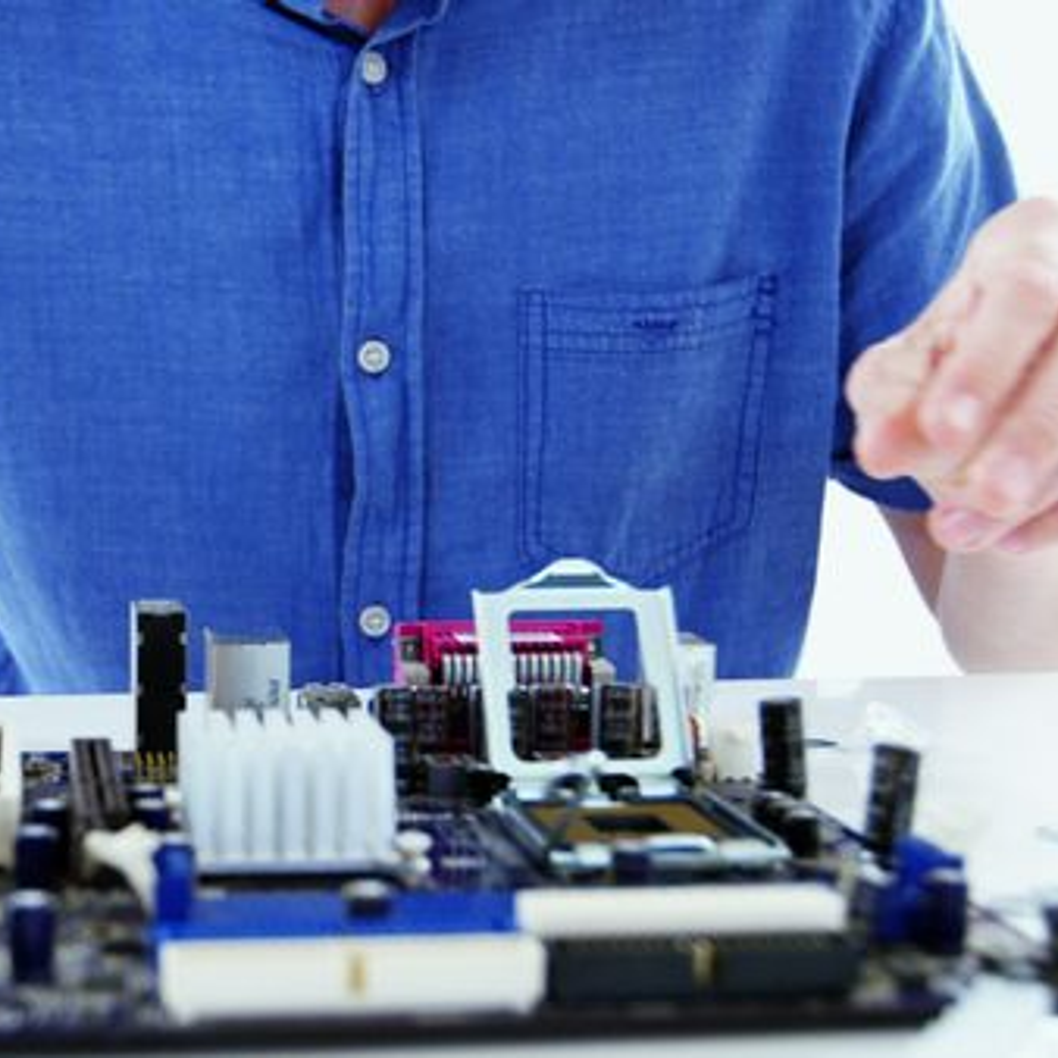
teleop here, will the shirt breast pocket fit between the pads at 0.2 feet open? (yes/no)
no

